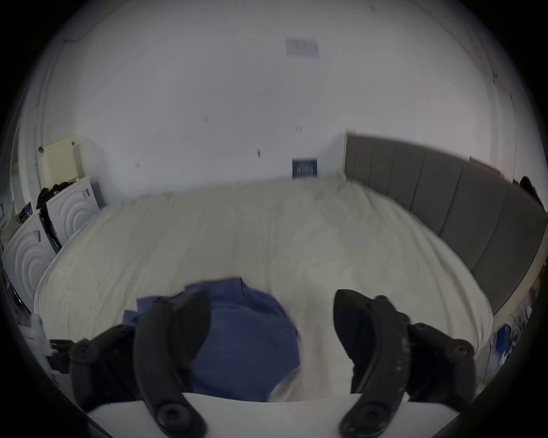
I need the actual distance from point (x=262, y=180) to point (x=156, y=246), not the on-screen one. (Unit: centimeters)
81.2 centimeters
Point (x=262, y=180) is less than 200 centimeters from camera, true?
Yes
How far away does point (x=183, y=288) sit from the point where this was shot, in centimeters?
32.4 centimeters
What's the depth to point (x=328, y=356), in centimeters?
19.5 centimeters
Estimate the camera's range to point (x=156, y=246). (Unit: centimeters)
45.4 centimeters
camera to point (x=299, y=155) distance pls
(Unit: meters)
1.039 meters
